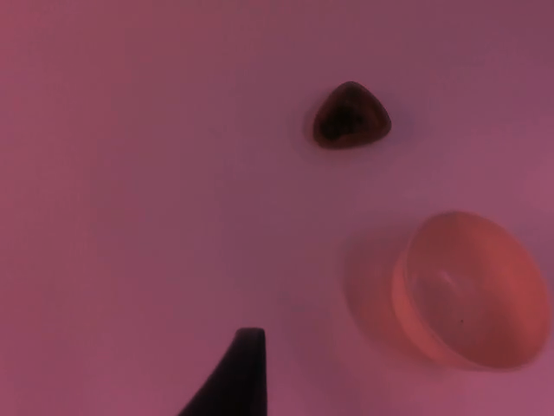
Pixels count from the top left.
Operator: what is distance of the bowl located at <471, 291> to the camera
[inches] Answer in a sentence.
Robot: The camera is separated from the bowl located at <471, 291> by 20.7 inches.
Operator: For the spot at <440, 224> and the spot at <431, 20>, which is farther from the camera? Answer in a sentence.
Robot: Between the spot at <440, 224> and the spot at <431, 20>, the one lying at greater depth is the spot at <431, 20>.
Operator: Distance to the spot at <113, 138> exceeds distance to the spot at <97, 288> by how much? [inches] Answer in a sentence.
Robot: The difference in camera distance, the spot at <113, 138> minus the spot at <97, 288>, is 2.7 inches.
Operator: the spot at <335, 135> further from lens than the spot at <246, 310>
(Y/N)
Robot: Y
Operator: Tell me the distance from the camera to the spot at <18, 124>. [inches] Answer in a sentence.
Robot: The distance from the camera to the spot at <18, 124> comes out to 18.2 inches.
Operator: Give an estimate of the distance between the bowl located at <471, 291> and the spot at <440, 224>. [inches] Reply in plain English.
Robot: Straight-line distance, the bowl located at <471, 291> to the spot at <440, 224>: 3.4 inches.
